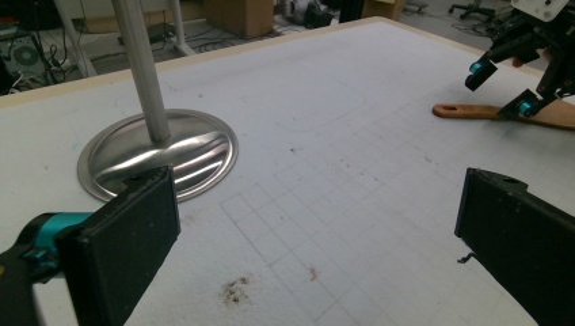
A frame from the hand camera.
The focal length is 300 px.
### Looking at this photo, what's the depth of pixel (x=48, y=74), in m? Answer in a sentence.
The depth of pixel (x=48, y=74) is 1.36 m.

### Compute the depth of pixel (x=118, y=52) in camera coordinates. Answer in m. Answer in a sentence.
The camera is separated from pixel (x=118, y=52) by 1.93 m.

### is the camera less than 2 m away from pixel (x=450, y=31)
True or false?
False

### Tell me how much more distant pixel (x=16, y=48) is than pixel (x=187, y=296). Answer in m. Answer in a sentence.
The depth of pixel (x=16, y=48) exceeds that of pixel (x=187, y=296) by 1.06 m.

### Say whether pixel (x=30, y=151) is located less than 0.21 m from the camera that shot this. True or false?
False

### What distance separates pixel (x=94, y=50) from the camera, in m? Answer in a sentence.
The camera is separated from pixel (x=94, y=50) by 1.92 m.

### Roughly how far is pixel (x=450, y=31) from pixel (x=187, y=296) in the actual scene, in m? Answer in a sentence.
Going straight from pixel (x=450, y=31) to pixel (x=187, y=296) covers 3.33 m.

